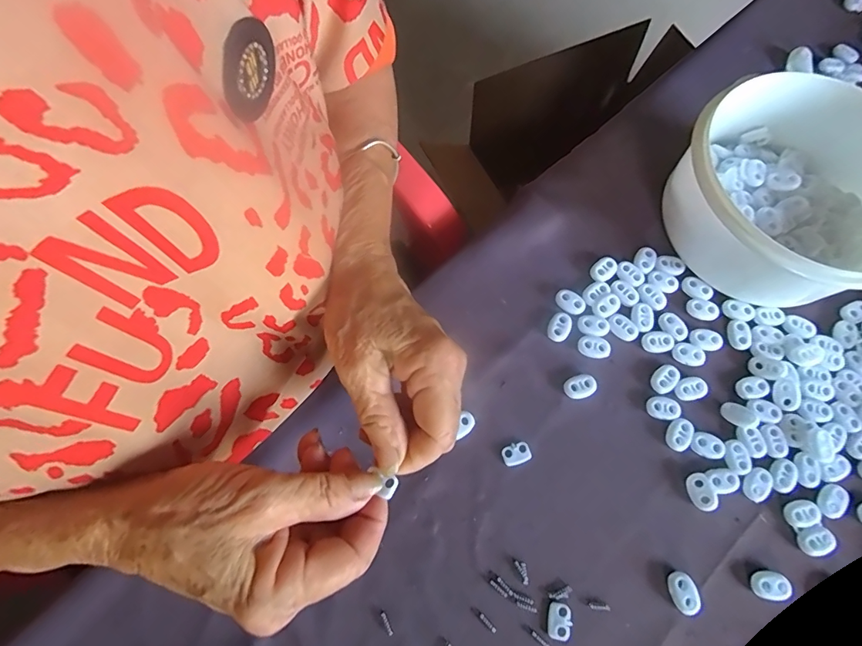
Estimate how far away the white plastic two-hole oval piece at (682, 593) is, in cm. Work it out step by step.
Edges: (675, 571), (693, 615)
Actual span: about 2.9 cm
Span in the image = sqrt((693 - 675)^2 + (615 - 571)^2) = 48 px
Focal length: about 450 px
Distance = focal length * actual span / span in the image = 450 * 2.9 / 48 = 27.2 cm
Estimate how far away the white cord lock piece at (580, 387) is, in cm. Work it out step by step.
Edges: (562, 387), (597, 387)
Actual span: about 2.4 cm
Span in the image = 597 - 562 = 35 px
Distance = focal length * actual span / span in the image = 450 * 2.4 / 35 = 30.9 cm
